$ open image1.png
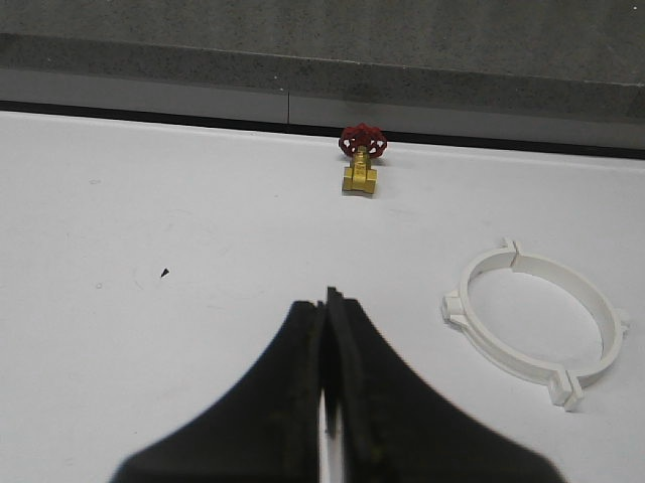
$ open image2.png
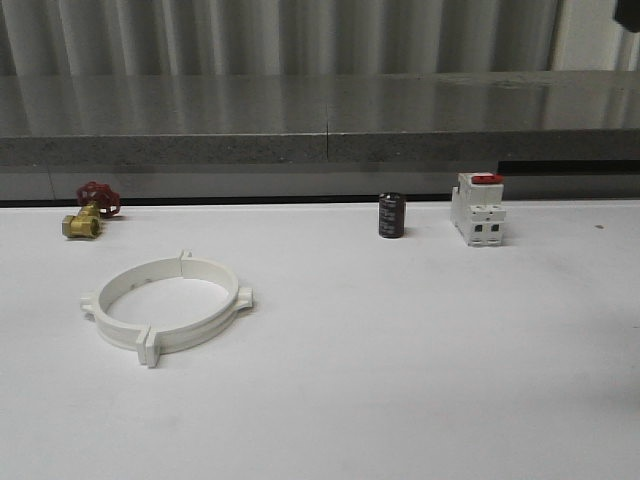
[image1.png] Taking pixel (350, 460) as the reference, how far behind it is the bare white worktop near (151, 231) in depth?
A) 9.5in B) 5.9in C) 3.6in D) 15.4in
D
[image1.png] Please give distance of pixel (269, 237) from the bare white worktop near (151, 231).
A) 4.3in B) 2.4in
A
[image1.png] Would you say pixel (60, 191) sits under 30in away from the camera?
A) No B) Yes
B
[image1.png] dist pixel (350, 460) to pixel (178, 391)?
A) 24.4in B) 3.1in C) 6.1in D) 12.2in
D
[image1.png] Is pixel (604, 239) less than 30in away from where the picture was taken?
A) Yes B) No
A
